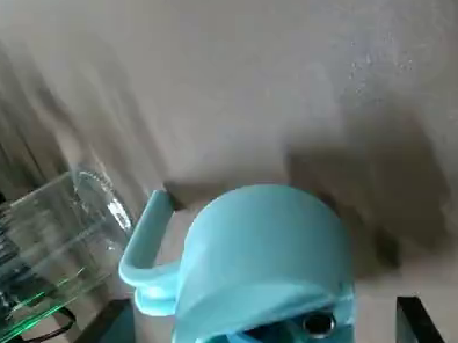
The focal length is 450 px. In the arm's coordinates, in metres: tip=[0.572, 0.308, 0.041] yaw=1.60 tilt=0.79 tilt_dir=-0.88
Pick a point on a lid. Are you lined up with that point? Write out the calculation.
Lid: at (263, 300)
Going straight down, the gripper lands at: (268, 302)
Offset right in the picture ≈ 0.010 m
Offset up in the picture ≈ 0.022 m
Picture right, in the arm's axes = (cos(yaw), sin(yaw)) = (cos(1.60), sin(1.60)) = (-0.029, 1.000)
Picture up, in the arm's axes = (-sin(yaw), cos(yaw)) = (-1.000, -0.029)
Move = offset right * picture right + offset up * picture up = 0.010 * (-0.029, 1.000) + 0.022 * (-1.000, -0.029) = (-0.022, 0.009) m
Goal = tip + move = (0.572, 0.308) + (-0.022, 0.009) = (0.550, 0.317) m
Length of the move = sqrt((-0.022)^2 + 0.009^2) = 0.024 m
Lined up (within 0.02 m)? 0.024 >= 0.02, so no
